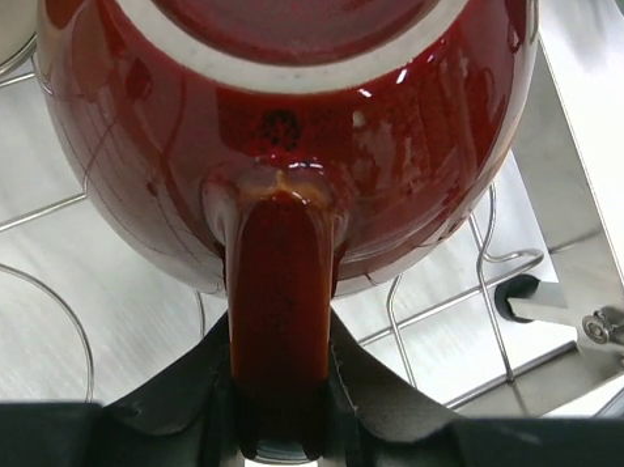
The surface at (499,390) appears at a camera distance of 192mm.
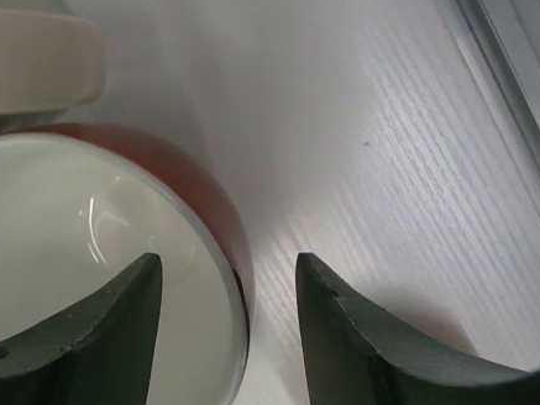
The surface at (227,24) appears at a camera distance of 180mm.
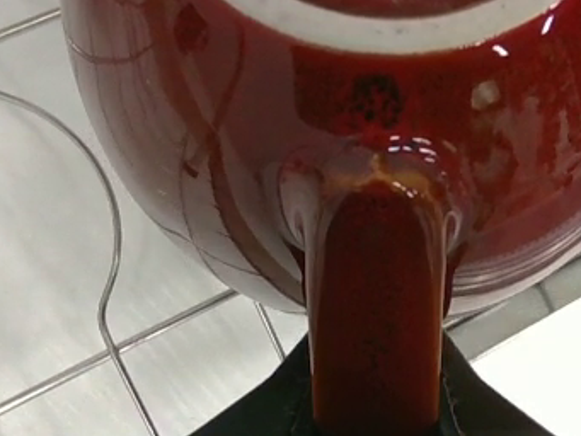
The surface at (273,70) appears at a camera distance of 84mm.
